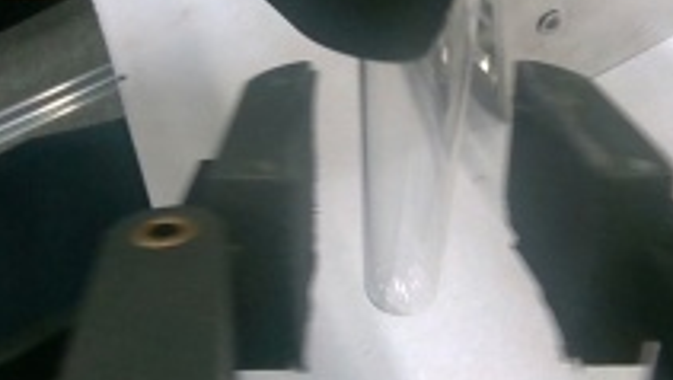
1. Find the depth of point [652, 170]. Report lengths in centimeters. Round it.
7 cm.
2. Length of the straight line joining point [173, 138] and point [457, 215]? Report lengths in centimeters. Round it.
12 cm.
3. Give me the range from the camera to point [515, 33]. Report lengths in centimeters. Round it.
21 cm.
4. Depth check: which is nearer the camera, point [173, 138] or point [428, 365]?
Point [428, 365].
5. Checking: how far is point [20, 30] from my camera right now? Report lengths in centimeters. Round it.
136 cm.
